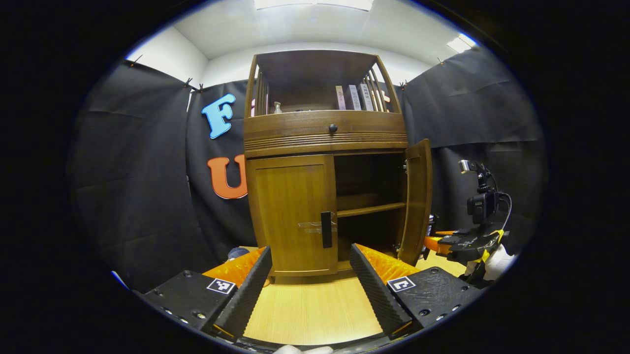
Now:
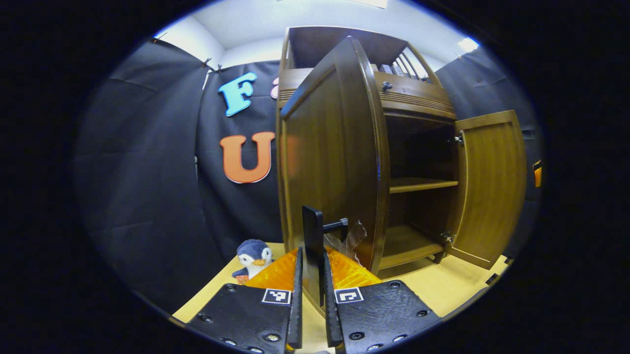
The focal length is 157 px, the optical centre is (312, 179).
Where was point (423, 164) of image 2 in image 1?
[381, 182]
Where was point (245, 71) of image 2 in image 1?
[224, 91]
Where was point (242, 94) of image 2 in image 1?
[223, 117]
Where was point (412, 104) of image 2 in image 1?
[359, 141]
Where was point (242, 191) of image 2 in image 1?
[230, 205]
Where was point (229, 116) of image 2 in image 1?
[213, 138]
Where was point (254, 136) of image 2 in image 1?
[236, 158]
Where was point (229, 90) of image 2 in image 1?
[211, 112]
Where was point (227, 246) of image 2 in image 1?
[220, 250]
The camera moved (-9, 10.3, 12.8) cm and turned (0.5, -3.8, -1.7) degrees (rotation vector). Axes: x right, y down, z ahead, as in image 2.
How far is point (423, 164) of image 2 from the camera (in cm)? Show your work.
Match in image 1: (381, 182)
Lens distortion: too large to triangulate
Depth ≈ 53.4 cm
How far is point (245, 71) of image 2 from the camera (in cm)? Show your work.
Match in image 1: (224, 91)
Lens distortion: too large to triangulate
Depth ≈ 71.6 cm
